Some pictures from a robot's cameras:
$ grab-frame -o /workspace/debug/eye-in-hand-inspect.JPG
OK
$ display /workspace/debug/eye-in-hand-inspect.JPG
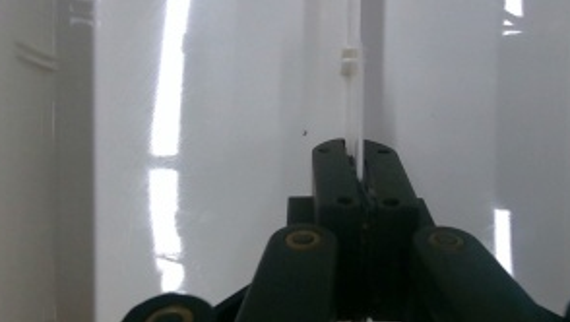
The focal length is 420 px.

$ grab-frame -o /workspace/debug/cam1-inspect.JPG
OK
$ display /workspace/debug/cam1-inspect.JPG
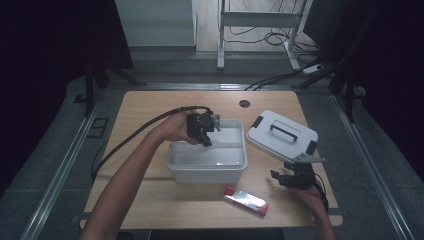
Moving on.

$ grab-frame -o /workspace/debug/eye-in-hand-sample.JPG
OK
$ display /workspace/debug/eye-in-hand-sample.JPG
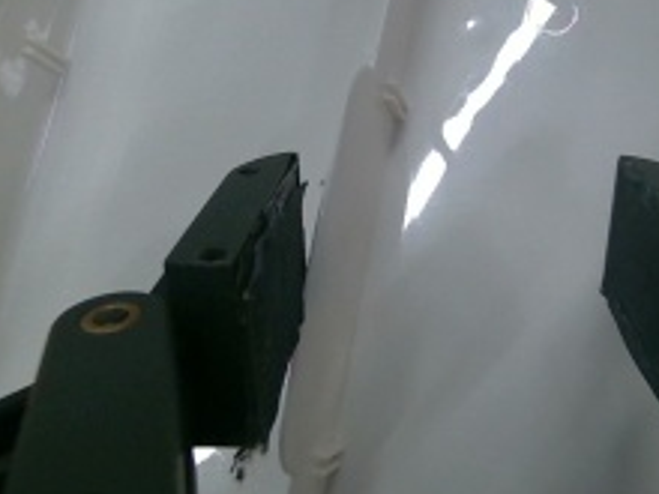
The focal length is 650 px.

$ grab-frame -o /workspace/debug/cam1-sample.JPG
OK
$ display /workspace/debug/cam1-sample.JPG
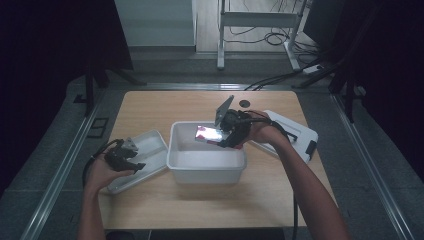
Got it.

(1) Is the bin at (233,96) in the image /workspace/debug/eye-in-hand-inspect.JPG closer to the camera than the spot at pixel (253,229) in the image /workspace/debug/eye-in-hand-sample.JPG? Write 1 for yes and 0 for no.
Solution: 0
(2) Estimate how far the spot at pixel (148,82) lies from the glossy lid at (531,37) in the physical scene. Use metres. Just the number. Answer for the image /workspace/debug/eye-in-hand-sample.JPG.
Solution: 0.088
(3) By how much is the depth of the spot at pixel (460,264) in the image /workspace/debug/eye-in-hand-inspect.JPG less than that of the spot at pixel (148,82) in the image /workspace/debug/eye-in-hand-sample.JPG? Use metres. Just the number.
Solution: 0.088
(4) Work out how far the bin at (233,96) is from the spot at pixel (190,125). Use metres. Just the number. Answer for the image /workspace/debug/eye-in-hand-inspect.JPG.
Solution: 0.021
